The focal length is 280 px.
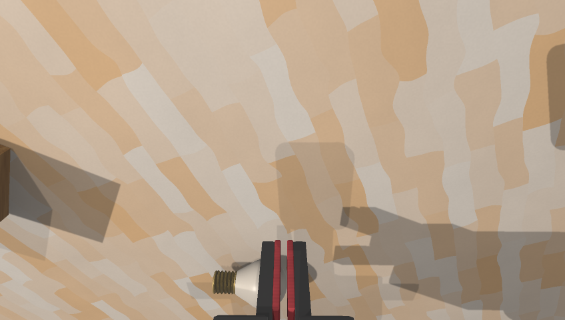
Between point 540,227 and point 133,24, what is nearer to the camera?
point 133,24

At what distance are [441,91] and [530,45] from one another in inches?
1.18

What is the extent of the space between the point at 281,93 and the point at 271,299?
0.07 metres

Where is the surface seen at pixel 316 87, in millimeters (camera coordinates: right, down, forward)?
(13, -27, 104)

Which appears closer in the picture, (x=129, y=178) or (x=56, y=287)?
(x=129, y=178)

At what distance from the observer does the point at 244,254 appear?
15.7 cm

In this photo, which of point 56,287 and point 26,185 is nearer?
point 26,185

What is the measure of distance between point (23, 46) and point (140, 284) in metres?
0.14

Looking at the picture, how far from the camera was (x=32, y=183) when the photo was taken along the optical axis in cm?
13.0

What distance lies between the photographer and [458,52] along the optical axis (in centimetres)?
9.7

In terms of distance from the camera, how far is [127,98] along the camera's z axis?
107mm

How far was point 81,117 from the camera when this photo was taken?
11.2 cm

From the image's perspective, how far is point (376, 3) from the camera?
0.09m

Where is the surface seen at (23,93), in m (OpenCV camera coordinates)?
(-0.098, -0.025, 0.106)

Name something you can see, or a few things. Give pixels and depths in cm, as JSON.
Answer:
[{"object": "bulb", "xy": [244, 283], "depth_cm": 14.3}]

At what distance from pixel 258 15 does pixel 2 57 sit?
92mm

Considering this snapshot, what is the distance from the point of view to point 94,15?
91 millimetres

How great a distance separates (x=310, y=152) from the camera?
119 millimetres
